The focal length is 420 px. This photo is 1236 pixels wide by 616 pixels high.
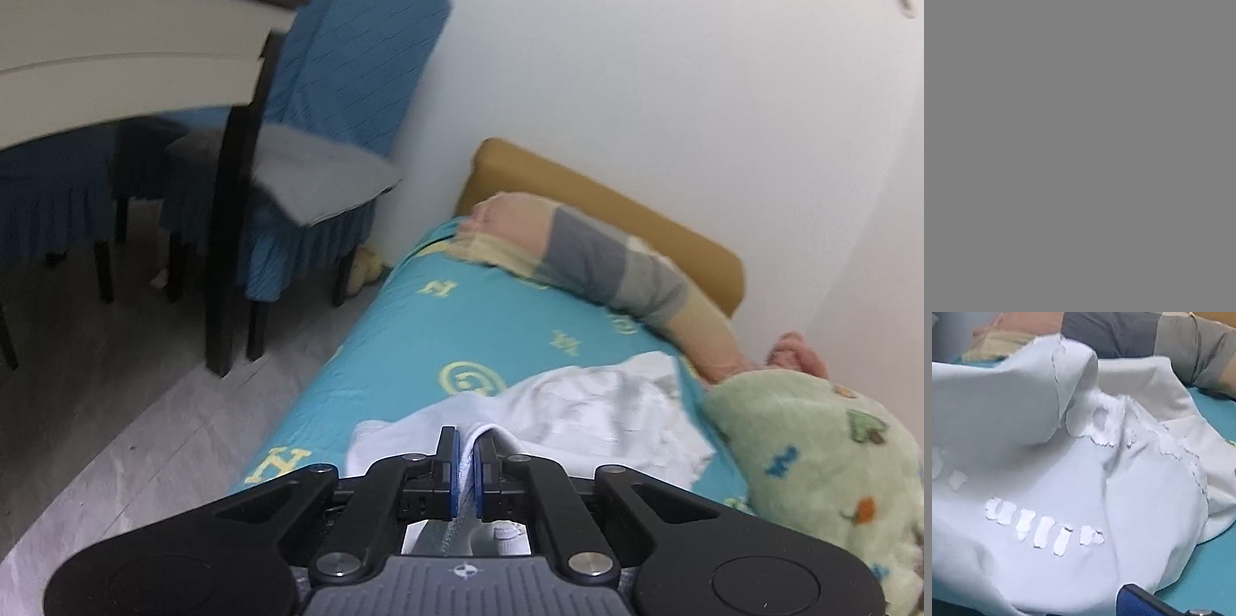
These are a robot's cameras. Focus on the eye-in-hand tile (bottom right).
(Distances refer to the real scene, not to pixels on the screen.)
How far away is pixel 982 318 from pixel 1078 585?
1.145 meters

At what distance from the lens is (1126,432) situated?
264 millimetres

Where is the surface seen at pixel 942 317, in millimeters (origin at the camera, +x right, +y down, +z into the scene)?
(-421, -463, 1189)

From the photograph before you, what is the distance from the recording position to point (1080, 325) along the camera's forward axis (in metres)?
0.692

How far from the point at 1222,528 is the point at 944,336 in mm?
1139

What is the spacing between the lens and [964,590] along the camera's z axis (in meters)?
0.141

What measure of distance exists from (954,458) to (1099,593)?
0.285 ft

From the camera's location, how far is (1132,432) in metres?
0.267

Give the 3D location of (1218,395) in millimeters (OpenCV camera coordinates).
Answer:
(239, -119, 703)

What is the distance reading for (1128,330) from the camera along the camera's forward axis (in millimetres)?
699

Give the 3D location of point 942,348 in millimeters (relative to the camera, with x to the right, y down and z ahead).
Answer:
(-433, -371, 1225)

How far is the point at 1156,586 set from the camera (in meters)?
0.207

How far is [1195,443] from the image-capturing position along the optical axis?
0.355m

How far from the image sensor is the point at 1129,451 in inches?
10.24

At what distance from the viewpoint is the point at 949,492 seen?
0.170 m
